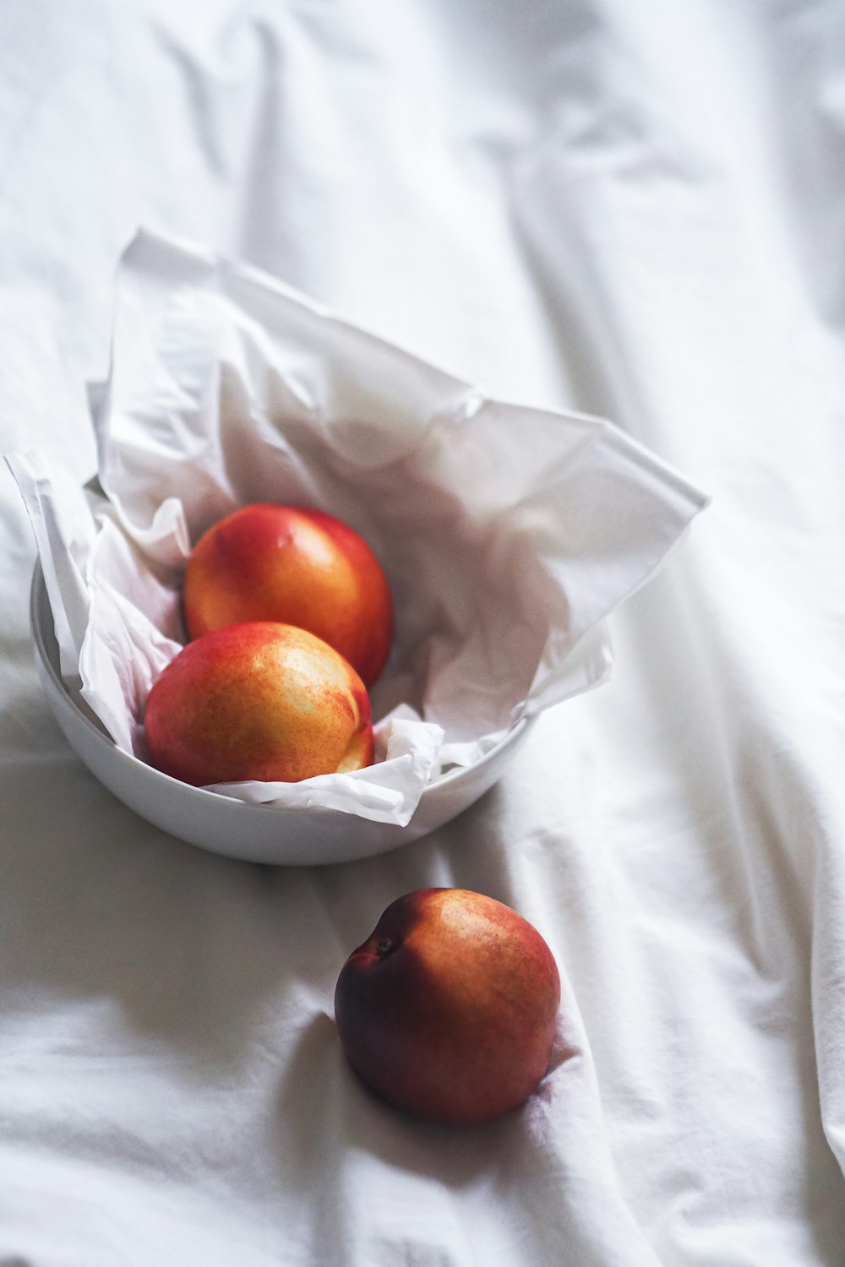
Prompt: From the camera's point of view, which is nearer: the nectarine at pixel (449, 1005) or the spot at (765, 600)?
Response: the nectarine at pixel (449, 1005)

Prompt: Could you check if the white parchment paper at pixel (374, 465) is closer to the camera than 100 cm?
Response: yes

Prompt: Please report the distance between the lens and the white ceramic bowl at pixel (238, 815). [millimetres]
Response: 500 mm

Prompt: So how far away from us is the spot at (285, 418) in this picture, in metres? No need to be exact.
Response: 0.62 m

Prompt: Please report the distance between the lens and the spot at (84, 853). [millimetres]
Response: 539 mm

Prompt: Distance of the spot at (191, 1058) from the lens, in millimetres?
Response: 497 mm

